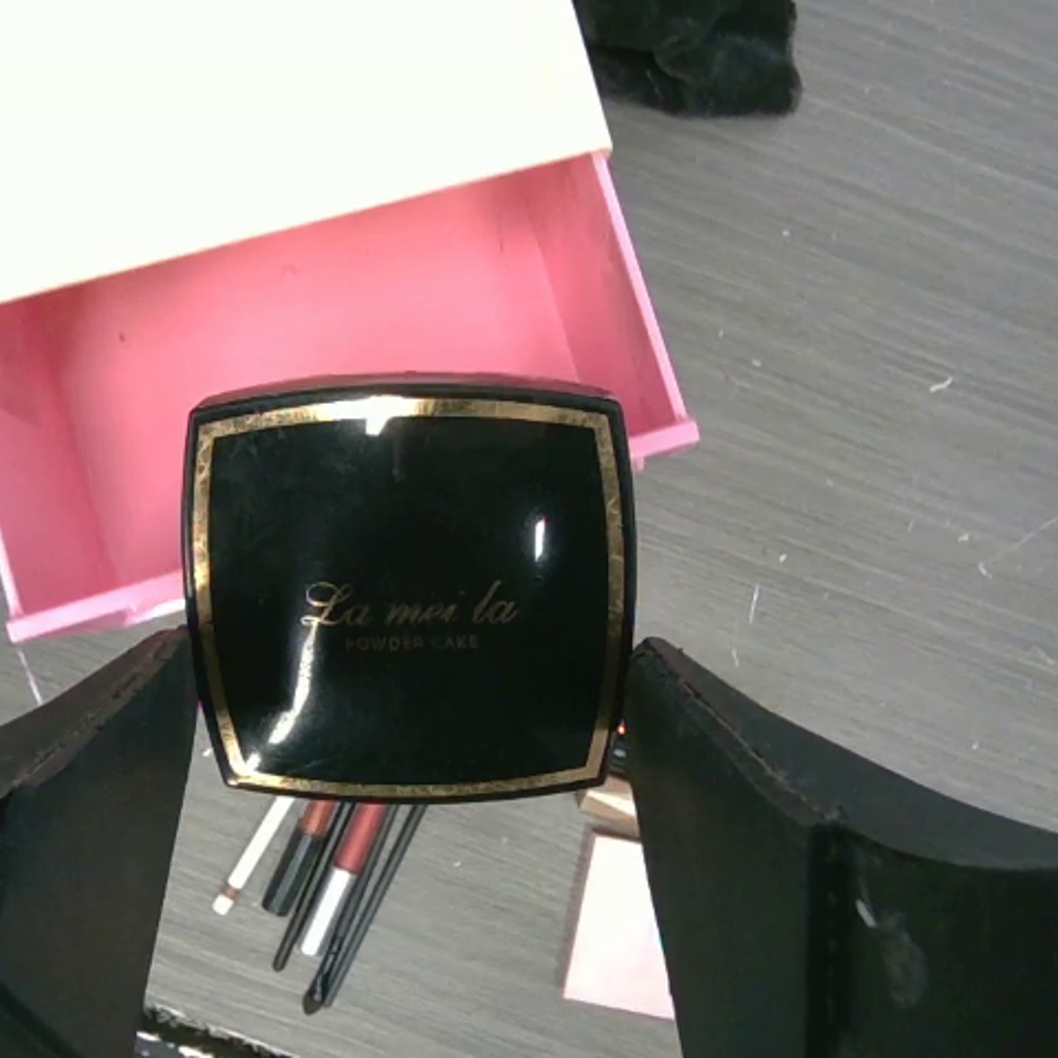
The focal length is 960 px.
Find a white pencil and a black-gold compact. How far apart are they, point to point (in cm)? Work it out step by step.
White pencil: pixel (252, 858), depth ≈ 42.4 cm
Black-gold compact: pixel (406, 505), depth ≈ 13.7 cm
Difference in the image plane ≈ 16.4 cm
Depth difference = 42.4 - 13.7 = 28.7 cm
Total distance = sqrt(difference in the image plane^2 + depth difference^2) = sqrt(16.4^2 + 28.7^2) = 33.1 cm
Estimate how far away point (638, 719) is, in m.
0.135
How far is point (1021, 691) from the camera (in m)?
0.440
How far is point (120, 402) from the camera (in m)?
0.271
